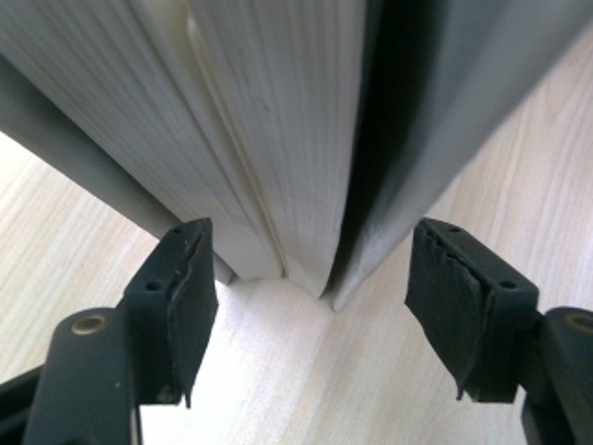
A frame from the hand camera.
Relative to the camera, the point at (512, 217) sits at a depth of 22.6 cm.
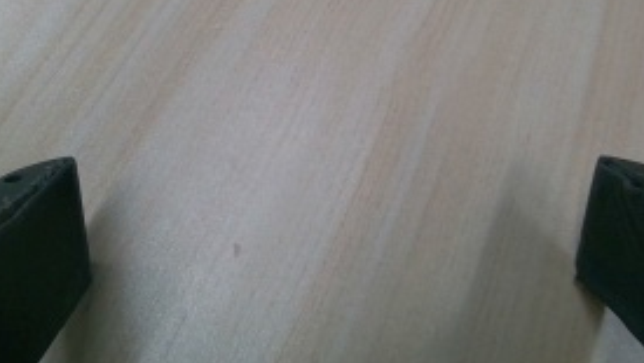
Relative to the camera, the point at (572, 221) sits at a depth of 10.7 cm.
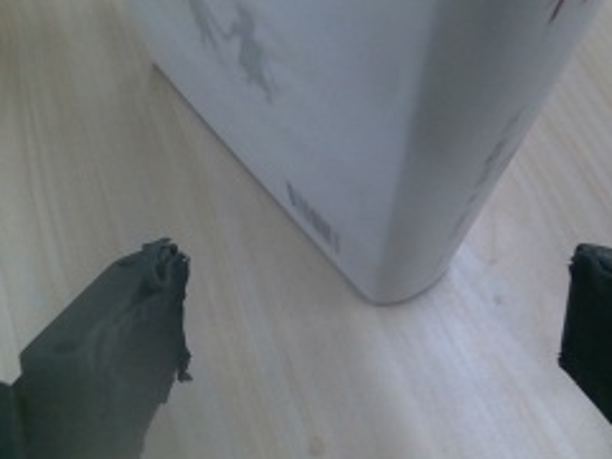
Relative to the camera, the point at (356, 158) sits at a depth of 13.5 cm.
